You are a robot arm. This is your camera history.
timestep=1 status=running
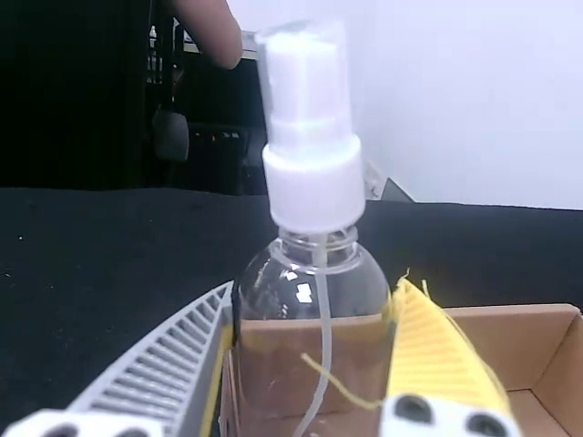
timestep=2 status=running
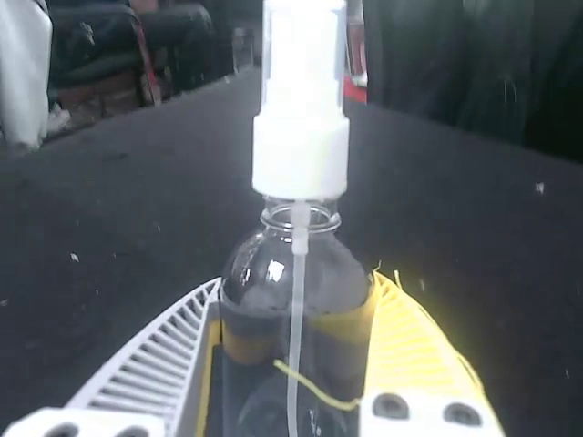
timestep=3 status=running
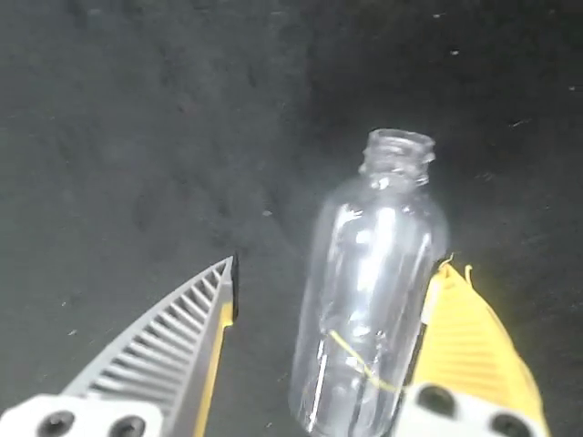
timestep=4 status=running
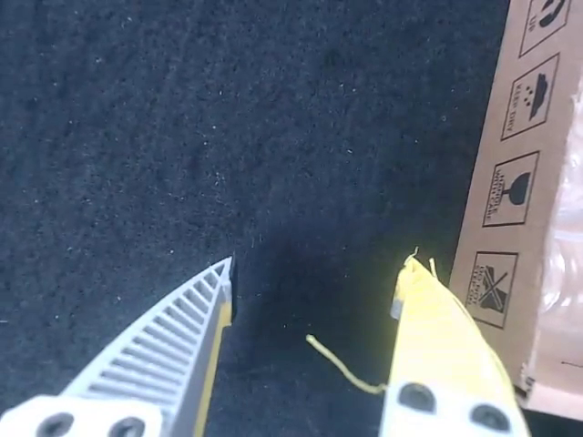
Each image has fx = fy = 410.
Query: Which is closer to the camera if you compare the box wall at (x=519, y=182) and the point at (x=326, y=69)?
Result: The nearer one is the box wall at (x=519, y=182).
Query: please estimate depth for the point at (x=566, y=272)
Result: Somewhere near 16.1 cm.
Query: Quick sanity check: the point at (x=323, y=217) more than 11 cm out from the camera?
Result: Yes
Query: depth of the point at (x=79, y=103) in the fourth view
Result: Roughly 15.0 cm from the viewpoint.
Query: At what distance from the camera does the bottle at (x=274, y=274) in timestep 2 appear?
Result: Looks like 10.3 cm.
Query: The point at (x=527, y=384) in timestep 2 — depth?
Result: It's 19.9 cm away.
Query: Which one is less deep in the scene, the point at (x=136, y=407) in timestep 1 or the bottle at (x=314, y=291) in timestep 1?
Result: The closer one is the point at (x=136, y=407) in timestep 1.
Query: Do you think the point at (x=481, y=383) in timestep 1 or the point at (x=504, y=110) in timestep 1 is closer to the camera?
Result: The nearer one is the point at (x=481, y=383) in timestep 1.
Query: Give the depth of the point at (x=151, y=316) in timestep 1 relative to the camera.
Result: Roughly 23.2 cm.
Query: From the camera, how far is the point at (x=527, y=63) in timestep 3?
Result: Approximately 12.3 cm.
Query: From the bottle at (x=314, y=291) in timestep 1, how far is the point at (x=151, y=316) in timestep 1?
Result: 15.5 cm
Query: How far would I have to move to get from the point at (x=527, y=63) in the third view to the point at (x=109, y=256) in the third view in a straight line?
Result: Roughly 18.9 cm.
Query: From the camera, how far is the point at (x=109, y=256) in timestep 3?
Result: Roughly 20.5 cm.
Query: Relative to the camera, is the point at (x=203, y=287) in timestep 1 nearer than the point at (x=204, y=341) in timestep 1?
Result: No
